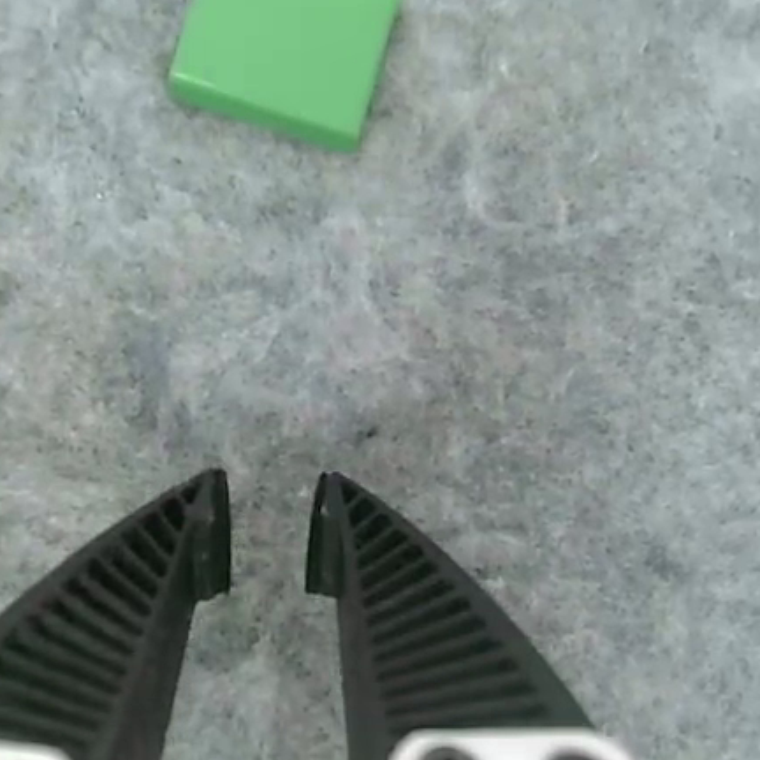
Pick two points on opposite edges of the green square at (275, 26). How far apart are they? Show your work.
True size ~ 3.6 cm
Endpoints: (191, 1), (384, 59)
Apparent size = sqrt((384 - 191)**2 + (59 - 1)**2) = 202 px
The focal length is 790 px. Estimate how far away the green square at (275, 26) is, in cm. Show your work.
Depth = focal length * true size / apparent size = 790 * 3.6 / 202 = 14.1 cm
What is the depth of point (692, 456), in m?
0.16
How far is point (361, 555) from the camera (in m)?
0.11
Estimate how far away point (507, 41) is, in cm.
16.1
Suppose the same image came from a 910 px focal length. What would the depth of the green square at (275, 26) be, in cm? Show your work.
Depth = focal length * true size / apparent size = 910 * 3.6 / 202 = 16.2 cm
